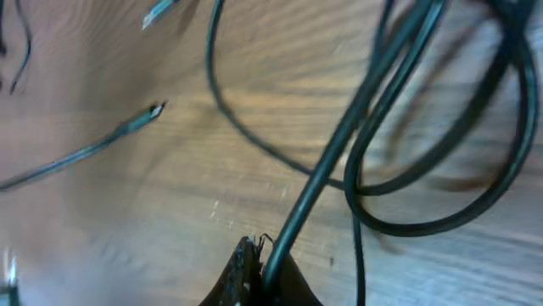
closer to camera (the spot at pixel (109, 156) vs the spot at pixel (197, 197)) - the spot at pixel (197, 197)
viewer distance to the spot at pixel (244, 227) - 7.8 inches
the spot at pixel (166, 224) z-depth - 10.1 inches
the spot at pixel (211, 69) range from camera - 7.9 inches
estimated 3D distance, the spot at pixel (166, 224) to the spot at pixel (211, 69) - 5.9 inches
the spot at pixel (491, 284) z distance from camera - 4.6 inches
